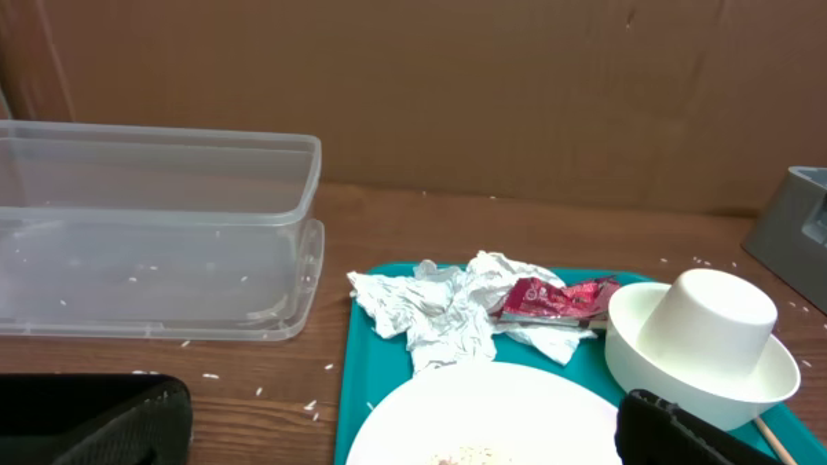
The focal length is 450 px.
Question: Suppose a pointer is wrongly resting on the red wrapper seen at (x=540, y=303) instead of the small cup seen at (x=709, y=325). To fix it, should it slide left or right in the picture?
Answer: right

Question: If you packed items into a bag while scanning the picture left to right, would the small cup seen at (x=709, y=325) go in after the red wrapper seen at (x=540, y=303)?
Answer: yes

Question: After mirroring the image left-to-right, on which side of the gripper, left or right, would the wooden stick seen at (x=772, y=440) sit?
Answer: left

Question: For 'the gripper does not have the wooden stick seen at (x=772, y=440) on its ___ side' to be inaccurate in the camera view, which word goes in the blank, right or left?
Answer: right

